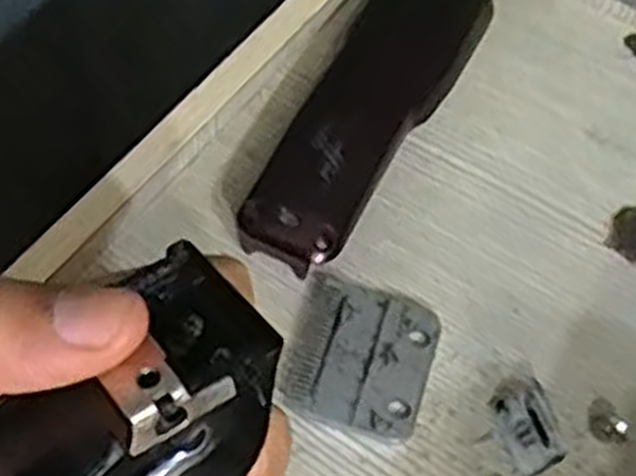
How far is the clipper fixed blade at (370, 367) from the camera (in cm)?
28.5
